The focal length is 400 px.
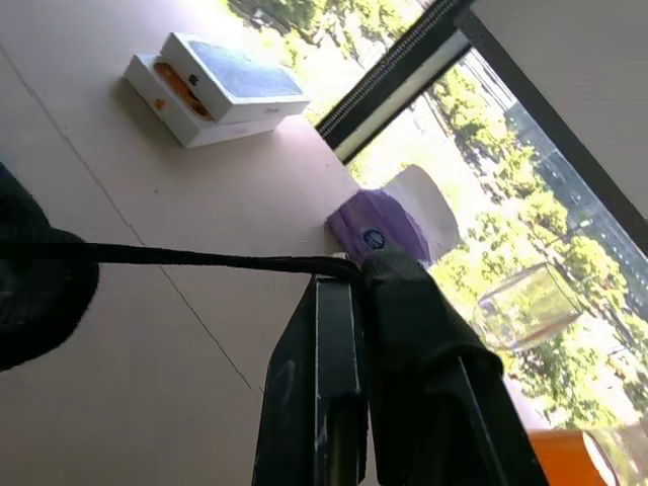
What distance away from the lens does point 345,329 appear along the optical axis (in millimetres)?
66

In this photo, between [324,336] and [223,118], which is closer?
[324,336]

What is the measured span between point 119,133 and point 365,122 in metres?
0.639

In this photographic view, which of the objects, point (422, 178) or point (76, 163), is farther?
point (422, 178)

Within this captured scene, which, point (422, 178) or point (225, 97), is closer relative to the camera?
point (225, 97)

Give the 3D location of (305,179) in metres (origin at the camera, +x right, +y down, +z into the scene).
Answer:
(-0.018, -0.079, 0.512)

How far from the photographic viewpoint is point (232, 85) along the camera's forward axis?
0.365m

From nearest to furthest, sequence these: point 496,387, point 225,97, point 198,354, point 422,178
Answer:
point 496,387 → point 198,354 → point 225,97 → point 422,178

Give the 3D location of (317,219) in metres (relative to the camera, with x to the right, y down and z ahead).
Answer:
(-0.002, -0.027, 0.470)

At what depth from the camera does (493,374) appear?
0.207ft

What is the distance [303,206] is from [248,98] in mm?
137

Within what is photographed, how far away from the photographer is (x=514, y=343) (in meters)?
0.444

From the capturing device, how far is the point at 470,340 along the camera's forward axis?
6.4cm

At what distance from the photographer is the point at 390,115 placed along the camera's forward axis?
2.911 ft

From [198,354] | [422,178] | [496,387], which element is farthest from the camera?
[422,178]

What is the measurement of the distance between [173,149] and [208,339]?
18.6cm

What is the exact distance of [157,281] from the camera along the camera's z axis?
0.264m

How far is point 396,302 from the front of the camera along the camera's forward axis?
67 mm

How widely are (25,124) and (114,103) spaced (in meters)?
0.085

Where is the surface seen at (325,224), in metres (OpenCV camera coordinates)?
(0.007, -0.021, 0.475)

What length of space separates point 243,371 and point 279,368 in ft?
0.713

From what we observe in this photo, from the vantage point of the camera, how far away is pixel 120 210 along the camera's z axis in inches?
11.01

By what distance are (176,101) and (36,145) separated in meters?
0.118
